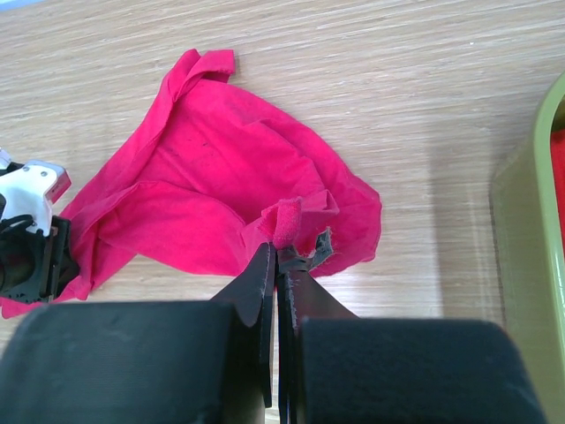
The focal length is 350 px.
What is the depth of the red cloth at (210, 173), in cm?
46.0
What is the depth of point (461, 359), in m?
0.03
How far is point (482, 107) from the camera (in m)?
0.39
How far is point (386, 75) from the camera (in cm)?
42.2
